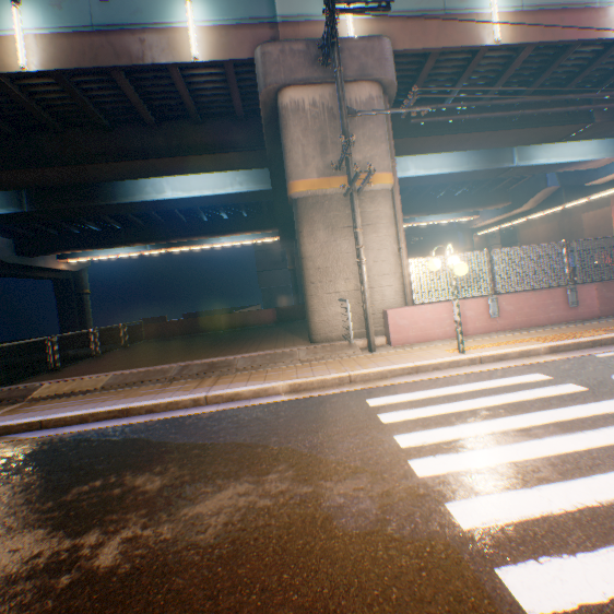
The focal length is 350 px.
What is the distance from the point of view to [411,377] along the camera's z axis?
6935 millimetres

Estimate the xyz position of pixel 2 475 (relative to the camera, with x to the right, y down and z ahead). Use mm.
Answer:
(-4050, 2242, 4948)

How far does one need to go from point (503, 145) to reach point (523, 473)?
60.0 ft

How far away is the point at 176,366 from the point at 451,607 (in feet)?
27.7

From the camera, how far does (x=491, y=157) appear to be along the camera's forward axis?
20425 millimetres

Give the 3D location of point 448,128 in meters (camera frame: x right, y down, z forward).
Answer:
(6.23, -7.85, 14.77)

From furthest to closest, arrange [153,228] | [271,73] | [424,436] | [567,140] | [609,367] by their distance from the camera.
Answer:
[153,228] → [567,140] → [271,73] → [609,367] → [424,436]

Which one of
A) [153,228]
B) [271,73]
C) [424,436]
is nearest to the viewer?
[424,436]

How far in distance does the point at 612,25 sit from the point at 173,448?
729 inches

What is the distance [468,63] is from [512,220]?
2621cm

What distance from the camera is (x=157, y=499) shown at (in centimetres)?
377

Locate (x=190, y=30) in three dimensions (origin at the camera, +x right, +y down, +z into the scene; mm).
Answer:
(-3609, -8648, 10706)

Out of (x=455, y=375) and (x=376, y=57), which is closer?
(x=455, y=375)

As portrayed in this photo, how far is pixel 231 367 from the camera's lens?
8.95 meters

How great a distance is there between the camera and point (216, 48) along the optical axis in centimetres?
1083

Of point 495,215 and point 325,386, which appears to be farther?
point 495,215

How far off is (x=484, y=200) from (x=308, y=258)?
2839 cm

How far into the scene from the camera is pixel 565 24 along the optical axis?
1139 cm

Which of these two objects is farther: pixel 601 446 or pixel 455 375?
pixel 455 375

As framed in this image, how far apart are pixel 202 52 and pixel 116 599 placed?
1312cm

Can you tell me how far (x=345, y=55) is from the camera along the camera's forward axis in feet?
33.5

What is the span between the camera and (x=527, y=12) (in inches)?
445

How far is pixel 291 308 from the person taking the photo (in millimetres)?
19793
